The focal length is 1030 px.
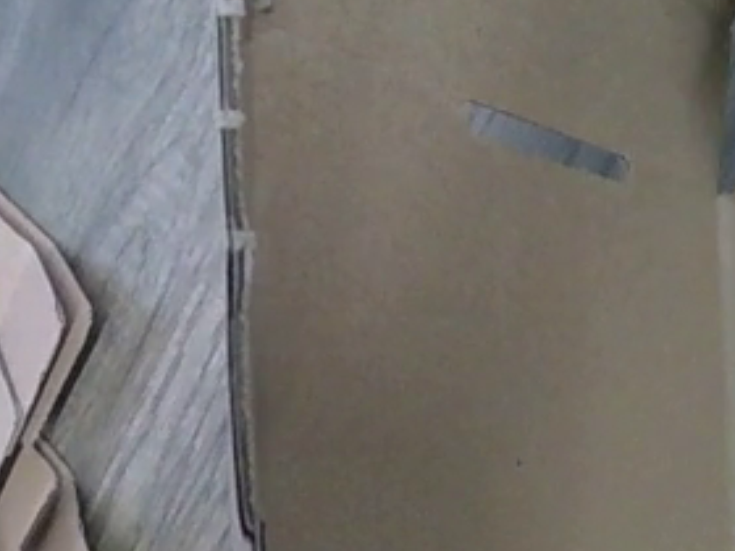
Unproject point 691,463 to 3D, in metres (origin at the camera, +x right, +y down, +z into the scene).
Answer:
(0.052, 0.030, 0.170)

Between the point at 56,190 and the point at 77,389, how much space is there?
0.261ft

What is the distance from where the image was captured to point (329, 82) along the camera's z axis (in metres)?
0.12

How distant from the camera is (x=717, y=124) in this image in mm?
185

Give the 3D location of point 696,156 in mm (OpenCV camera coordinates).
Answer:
(54, -20, 181)

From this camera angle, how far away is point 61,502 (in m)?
0.34

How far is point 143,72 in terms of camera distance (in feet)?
1.22

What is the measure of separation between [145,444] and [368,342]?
234mm

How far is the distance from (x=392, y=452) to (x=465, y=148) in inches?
1.64

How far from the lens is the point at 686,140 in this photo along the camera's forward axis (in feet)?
0.58

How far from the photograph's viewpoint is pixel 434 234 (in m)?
0.13

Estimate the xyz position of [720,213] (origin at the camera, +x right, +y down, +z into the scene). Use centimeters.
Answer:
(6.0, -1.0, 18.7)

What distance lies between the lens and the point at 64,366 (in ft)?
1.11

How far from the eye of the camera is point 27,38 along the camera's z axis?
0.41 m

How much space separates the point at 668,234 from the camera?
0.17 m

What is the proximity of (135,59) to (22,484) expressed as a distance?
0.16m

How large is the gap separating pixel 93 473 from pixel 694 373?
235 millimetres

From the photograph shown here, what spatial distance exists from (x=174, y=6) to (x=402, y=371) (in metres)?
0.28
